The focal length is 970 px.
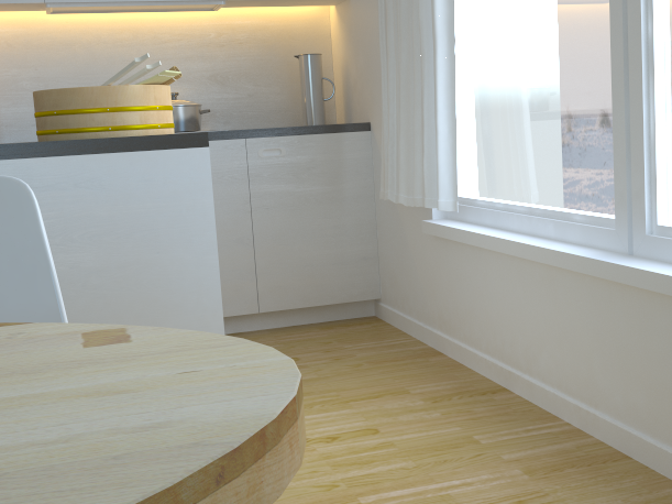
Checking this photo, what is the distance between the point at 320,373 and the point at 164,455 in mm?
3093

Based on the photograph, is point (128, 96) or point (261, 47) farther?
point (261, 47)

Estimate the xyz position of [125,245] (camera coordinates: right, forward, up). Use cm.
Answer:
(-55, 260, 2)

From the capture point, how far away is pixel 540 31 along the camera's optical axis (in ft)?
10.2

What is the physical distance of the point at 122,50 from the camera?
485cm

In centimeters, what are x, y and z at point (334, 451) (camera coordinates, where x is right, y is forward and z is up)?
(0, 286, -59)

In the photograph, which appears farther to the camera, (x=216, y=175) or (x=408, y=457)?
(x=216, y=175)

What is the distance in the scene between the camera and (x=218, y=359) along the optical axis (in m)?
0.98

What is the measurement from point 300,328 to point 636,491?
244cm

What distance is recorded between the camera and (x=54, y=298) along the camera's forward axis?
5.58ft

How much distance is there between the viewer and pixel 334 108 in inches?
204

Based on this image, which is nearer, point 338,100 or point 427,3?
point 427,3

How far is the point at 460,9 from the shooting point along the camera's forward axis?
146 inches

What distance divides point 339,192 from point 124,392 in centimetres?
376

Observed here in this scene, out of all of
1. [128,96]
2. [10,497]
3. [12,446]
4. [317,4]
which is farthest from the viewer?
[317,4]

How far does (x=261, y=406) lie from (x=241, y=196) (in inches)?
147

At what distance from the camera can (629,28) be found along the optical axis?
8.38 ft

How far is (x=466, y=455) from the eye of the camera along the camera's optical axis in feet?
9.01

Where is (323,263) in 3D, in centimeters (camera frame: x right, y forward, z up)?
(-6, 463, -5)

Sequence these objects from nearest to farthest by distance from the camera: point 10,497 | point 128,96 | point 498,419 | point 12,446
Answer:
point 10,497 < point 12,446 < point 128,96 < point 498,419

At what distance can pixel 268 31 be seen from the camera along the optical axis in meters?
5.03

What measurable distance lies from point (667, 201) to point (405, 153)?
1429 millimetres

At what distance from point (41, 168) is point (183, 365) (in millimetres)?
1706
